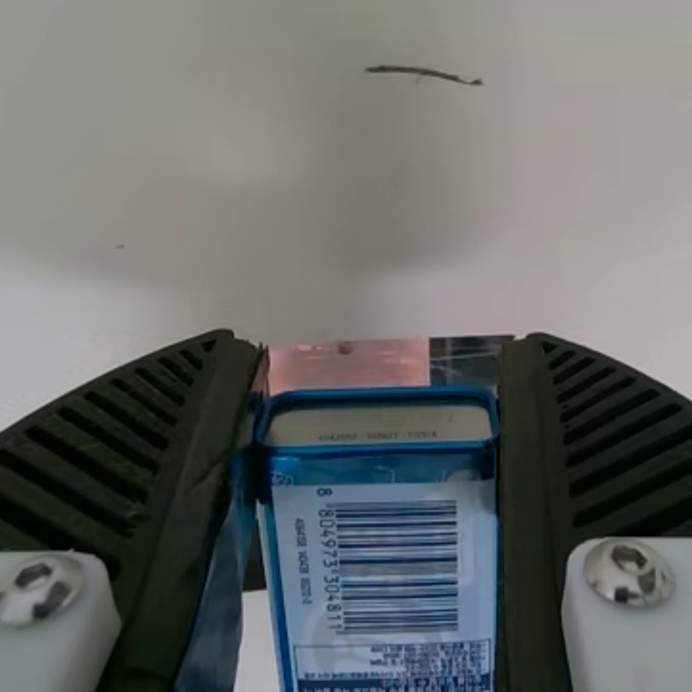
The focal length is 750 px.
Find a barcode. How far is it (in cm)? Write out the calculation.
Position in the image: (399, 543)
Edge pixels: (340, 569), (457, 565)
Apparent span = sqrt((457 - 340)^2 + (569 - 565)^2) = 117 px
True span ≈ 1.8 cm
Distance = focal length * true span / apparent span = 750 * 1.8 / 117 = 11.5 cm
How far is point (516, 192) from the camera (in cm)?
15.8
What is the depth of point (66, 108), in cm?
13.9
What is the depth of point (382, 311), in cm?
16.1
